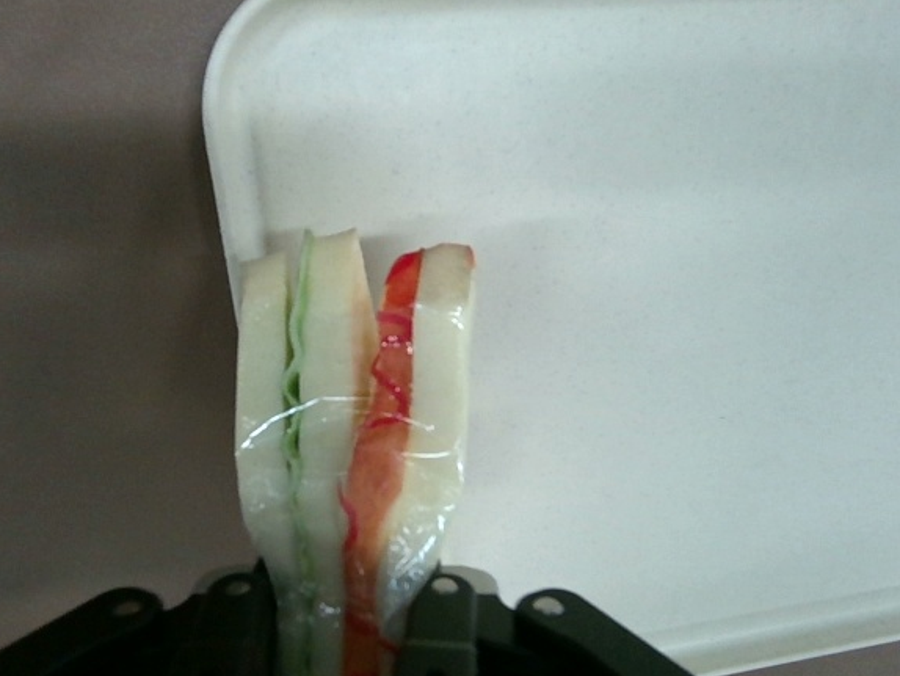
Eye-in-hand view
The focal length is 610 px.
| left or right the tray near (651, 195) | right |
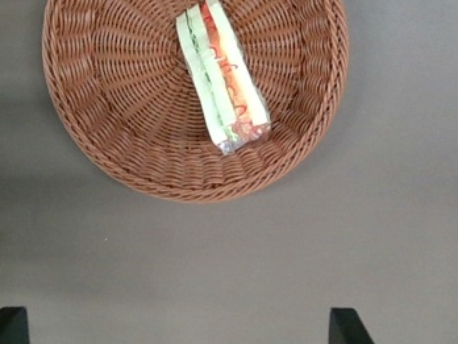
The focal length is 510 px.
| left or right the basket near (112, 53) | left |
